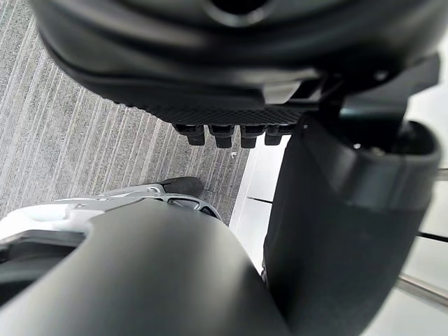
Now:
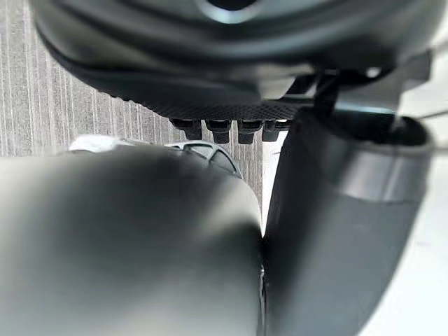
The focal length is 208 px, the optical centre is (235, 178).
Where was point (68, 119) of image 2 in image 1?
[50, 98]
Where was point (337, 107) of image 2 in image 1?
moved
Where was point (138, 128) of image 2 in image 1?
[120, 129]
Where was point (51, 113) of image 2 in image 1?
[34, 86]
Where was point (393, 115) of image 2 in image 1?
moved
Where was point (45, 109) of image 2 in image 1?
[29, 80]
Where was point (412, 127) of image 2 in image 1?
on the gripper
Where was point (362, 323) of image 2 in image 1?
on the gripper
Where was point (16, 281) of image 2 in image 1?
out of view
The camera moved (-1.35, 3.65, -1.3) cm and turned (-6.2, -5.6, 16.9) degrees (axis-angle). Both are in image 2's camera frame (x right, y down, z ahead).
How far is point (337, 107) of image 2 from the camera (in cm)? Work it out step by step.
In image 1: it moved, so can't triangulate
Estimated depth ≈ 4.7 cm
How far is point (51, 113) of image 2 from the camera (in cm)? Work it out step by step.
In image 1: (34, 86)
Lens distortion: too large to triangulate
Estimated depth ≈ 54.6 cm
